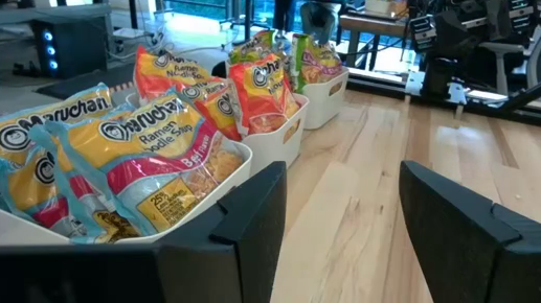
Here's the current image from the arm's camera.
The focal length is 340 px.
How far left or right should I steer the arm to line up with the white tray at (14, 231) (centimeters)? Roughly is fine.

For the white tray at (14, 231): 23 centimeters to the left.

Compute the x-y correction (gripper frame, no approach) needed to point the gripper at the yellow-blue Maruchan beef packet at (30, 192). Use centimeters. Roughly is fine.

To center the yellow-blue Maruchan beef packet at (30, 192) on the tool axis, the gripper moves 22 centimeters to the left and 8 centimeters down.

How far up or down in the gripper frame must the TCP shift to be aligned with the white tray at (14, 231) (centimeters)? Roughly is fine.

In the gripper frame, the vertical correction needed to align with the white tray at (14, 231) is 11 centimeters down.

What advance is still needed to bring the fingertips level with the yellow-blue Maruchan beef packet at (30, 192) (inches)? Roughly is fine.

Looks like 5 inches.

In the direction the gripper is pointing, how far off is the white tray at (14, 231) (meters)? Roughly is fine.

0.10 meters or so.

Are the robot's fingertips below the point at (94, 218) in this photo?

No.

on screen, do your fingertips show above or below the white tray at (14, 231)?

The fingertips appear above the white tray at (14, 231) in the frame.

